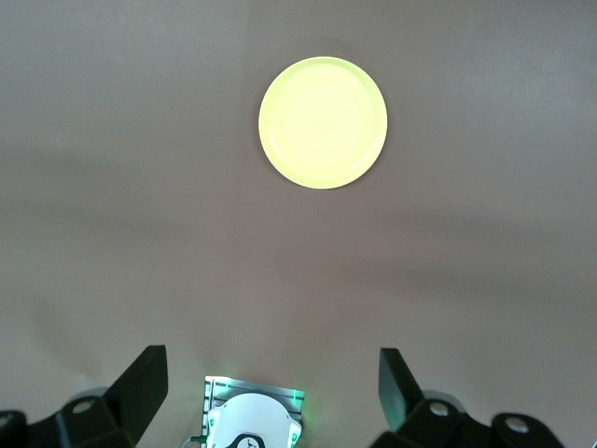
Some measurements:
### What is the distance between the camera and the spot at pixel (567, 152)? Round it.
Approximately 21 inches

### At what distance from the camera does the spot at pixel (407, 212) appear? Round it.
Approximately 22 inches

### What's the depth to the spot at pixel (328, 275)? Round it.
Approximately 24 inches

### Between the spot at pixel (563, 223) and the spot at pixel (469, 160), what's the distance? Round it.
Approximately 7 inches

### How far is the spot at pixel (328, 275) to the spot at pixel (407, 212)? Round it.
Approximately 7 inches

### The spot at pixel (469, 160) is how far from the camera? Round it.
Approximately 21 inches

